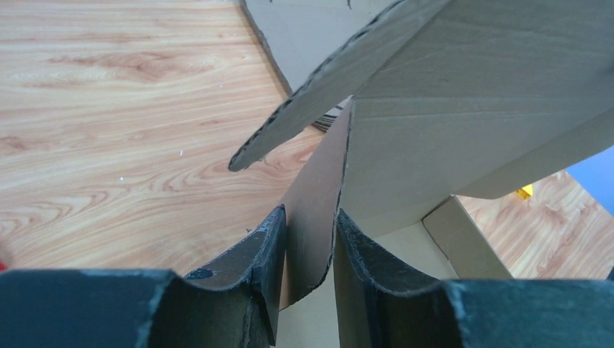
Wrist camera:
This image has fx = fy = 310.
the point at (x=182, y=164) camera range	338 millimeters
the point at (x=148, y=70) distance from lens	393 millimeters
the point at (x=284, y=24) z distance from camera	531 millimeters
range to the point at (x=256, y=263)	83 millimeters
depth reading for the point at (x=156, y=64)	404 millimeters
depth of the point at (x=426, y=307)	40 millimeters
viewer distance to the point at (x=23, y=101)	313 millimeters
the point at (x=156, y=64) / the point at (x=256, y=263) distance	409 millimeters
